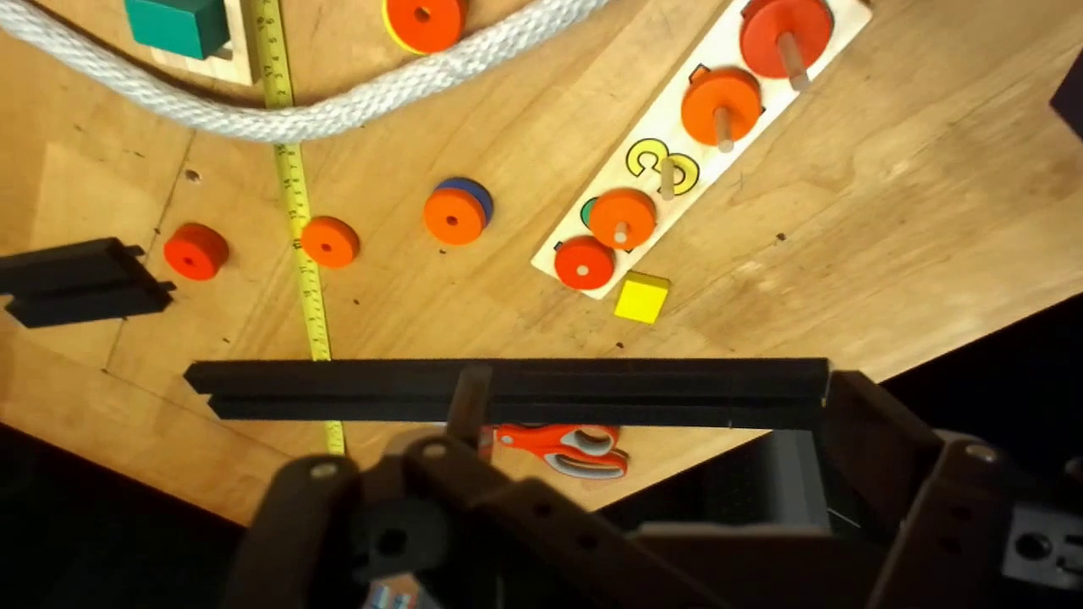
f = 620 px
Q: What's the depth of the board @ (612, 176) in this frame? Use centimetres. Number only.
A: 34.1
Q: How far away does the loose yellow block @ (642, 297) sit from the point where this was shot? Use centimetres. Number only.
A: 40.2
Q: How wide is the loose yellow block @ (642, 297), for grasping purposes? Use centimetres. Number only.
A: 2.9
